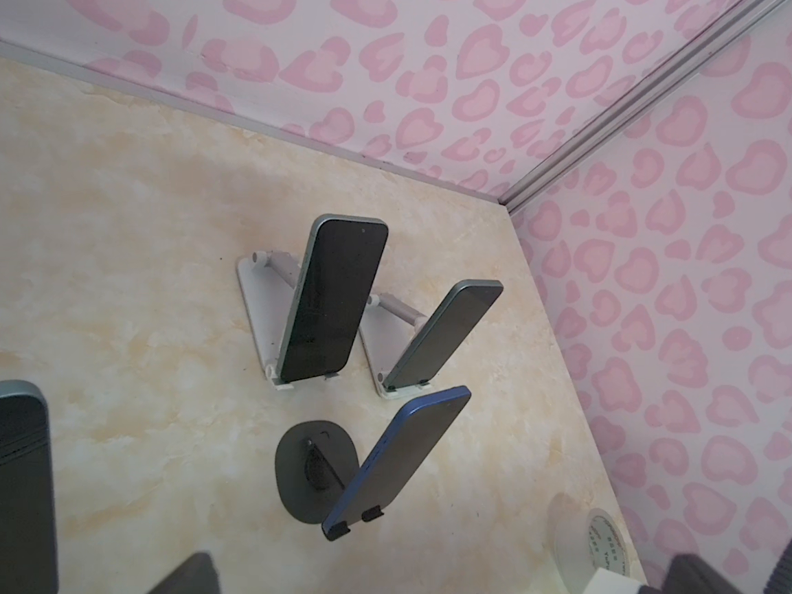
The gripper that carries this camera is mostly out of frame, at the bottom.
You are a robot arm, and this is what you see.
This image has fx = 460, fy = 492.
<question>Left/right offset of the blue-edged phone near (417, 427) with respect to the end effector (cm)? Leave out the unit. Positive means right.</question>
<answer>-1.6</answer>
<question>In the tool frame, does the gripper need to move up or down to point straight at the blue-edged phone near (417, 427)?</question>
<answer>down</answer>
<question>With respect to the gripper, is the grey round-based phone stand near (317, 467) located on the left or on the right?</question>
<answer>left</answer>
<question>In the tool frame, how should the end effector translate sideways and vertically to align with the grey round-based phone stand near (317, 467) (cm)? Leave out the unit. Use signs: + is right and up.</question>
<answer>-11.0, -20.8</answer>
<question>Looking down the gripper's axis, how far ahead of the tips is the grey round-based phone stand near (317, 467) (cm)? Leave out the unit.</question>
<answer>24.5</answer>
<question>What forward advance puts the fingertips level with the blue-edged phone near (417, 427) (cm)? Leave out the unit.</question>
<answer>18.8</answer>
